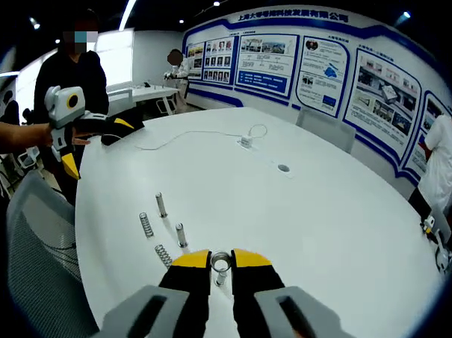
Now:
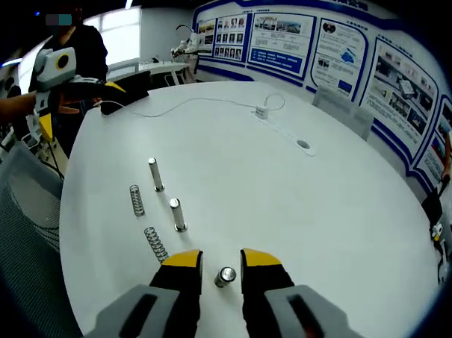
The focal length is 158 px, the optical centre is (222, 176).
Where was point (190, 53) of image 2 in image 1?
[181, 78]
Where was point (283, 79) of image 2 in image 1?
[269, 99]
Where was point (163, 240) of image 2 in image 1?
[170, 254]
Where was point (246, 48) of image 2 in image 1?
[234, 71]
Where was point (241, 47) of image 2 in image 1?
[229, 70]
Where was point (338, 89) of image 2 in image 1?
[322, 104]
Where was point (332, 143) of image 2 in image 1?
[312, 163]
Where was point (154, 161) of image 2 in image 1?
[159, 195]
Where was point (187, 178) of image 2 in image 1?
[185, 206]
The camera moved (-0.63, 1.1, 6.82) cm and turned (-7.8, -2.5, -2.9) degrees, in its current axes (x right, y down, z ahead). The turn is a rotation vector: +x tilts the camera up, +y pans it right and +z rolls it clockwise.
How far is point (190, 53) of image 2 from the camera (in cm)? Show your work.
Match in image 1: (181, 78)
Lens distortion: too large to triangulate
Estimated depth: about 186.3 cm
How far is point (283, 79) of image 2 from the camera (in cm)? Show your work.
Match in image 1: (269, 99)
Lens distortion: too large to triangulate
Estimated depth: about 192.2 cm
